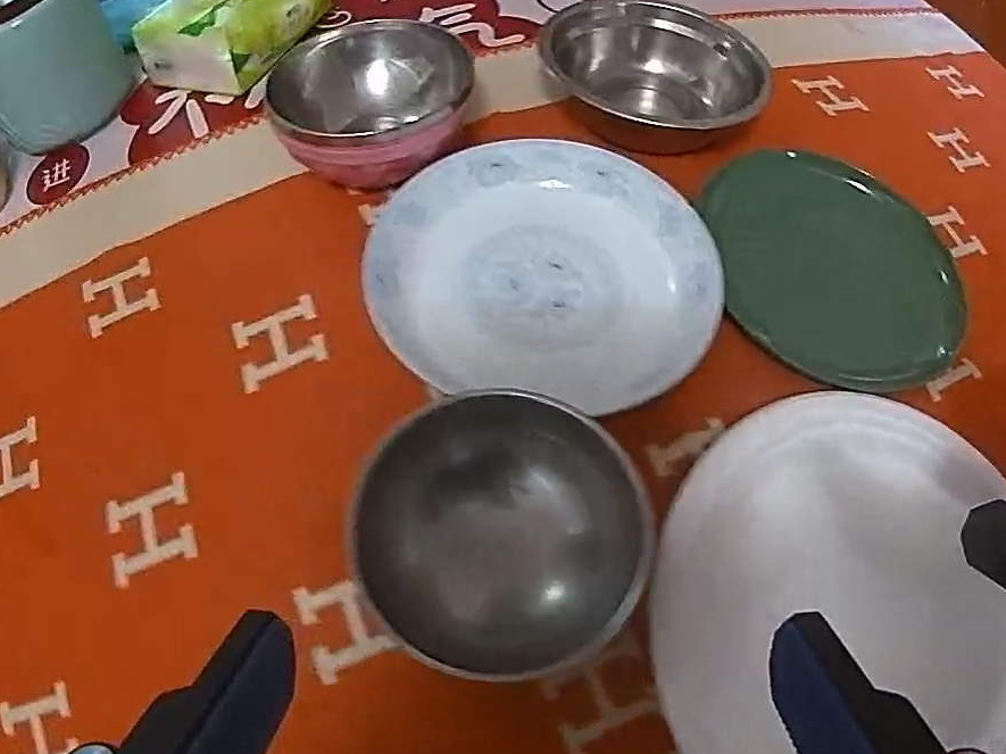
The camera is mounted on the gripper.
Question: If someone looks at a mirrored copy of this photo, which side, right or left, should they search for the orange cloth near 98,394? Format: JSON
Answer: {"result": "right"}

Question: Reading the photo right to left like a line of Arabic text, do you come to the orange cloth near 98,394 after or before the photo's centre? Format: JSON
Answer: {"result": "after"}

